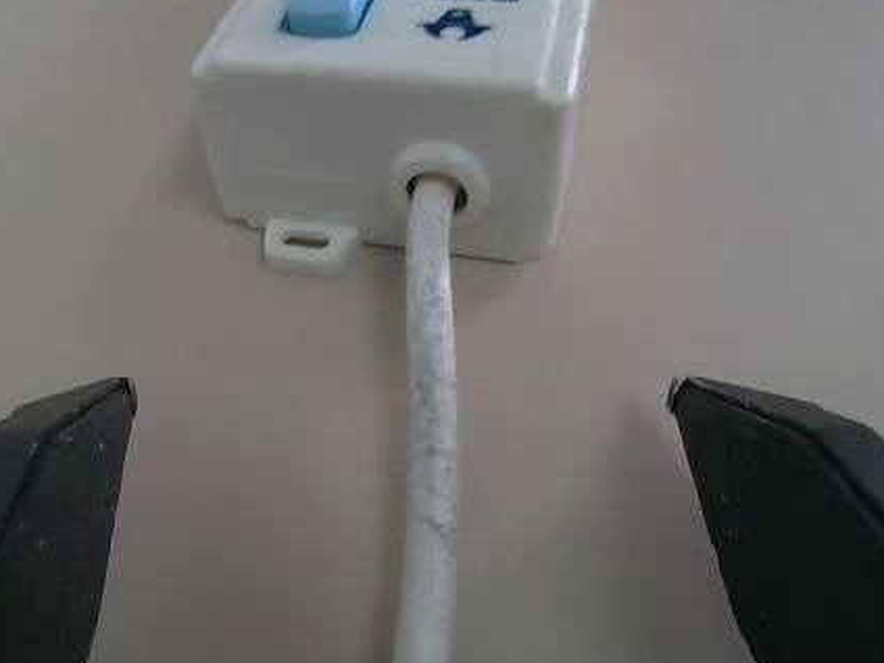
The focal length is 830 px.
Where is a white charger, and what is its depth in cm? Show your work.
Pixel: (403, 40)
Endpoints: (199, 58), (582, 58)
Span in the image = 582 − 199 = 383 px
True span ≈ 5.7 cm
Distance from the camera = focal length × true span / span in the image = 830 × 5.7 / 383 = 12.4 cm
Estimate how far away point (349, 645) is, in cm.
10.3
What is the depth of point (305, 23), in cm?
12.3
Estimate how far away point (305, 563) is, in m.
0.109
